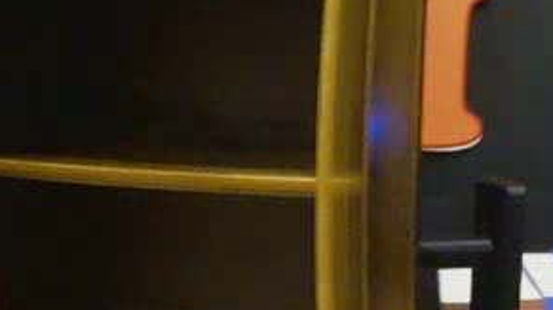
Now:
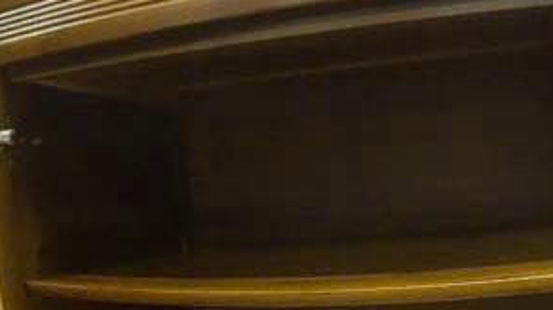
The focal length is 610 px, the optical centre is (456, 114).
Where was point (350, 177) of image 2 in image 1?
[129, 82]
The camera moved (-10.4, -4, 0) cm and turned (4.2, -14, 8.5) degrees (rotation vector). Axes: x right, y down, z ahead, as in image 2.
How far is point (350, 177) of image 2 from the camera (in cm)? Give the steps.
In image 1: (129, 82)
Lens distortion: too large to triangulate
Estimated depth ≈ 83.5 cm
